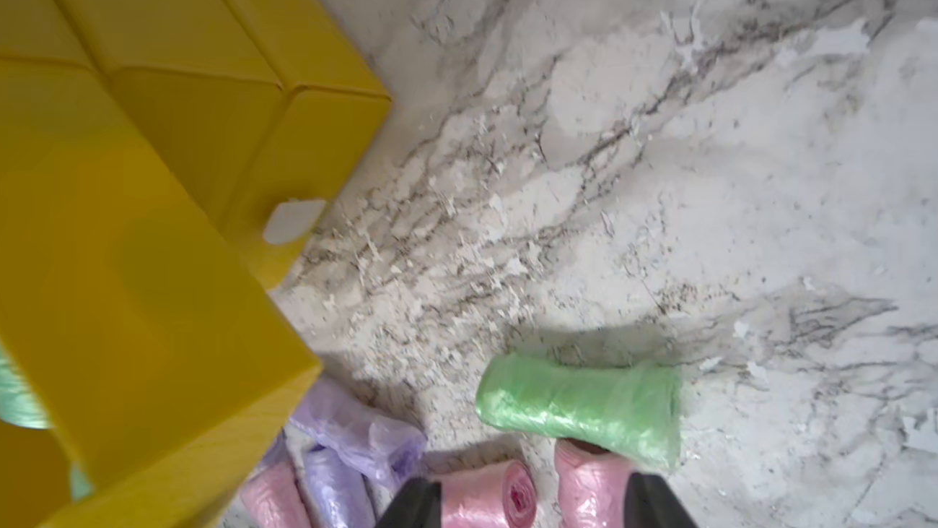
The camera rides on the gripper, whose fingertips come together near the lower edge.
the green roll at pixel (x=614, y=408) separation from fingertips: 13.9 centimeters
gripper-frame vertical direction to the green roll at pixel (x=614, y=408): down
